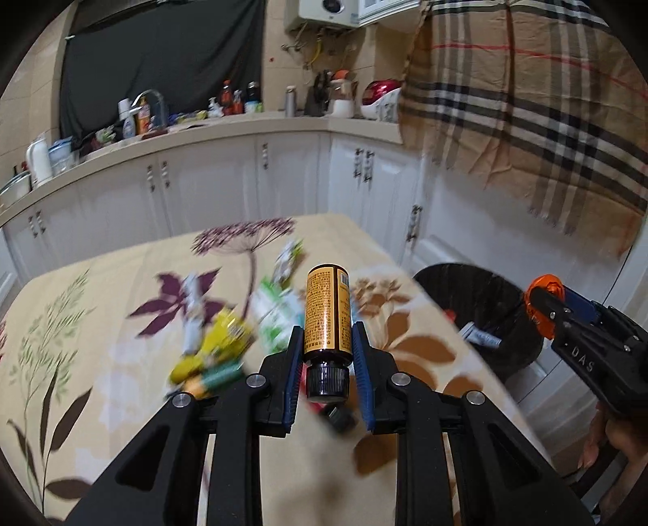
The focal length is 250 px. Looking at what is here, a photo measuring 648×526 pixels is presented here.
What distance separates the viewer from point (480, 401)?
0.062m

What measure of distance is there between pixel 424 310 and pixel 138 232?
1.176m

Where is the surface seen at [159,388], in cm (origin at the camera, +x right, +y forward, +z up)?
(-14.3, 15.8, -9.9)

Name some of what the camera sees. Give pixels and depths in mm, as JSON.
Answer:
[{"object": "yellow wrapper", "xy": [223, 344], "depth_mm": 187}, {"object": "brown bottle", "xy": [326, 312], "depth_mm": 118}]

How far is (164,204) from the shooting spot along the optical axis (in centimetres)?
88.4

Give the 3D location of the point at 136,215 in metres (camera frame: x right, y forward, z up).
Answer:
(-0.847, 0.841, 0.250)

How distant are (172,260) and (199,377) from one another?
0.740 feet

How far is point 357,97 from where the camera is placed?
1.185 metres

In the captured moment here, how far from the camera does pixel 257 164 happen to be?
3.241ft

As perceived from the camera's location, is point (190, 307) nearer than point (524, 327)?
Yes

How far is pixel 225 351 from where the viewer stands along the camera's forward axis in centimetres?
18.4

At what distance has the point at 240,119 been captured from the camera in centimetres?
124.4

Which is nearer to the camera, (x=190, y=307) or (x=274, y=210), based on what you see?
(x=190, y=307)

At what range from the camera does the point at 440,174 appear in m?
0.573

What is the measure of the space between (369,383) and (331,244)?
0.930ft

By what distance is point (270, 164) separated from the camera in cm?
101.4

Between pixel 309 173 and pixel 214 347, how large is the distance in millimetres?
1074

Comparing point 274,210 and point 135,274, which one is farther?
point 274,210
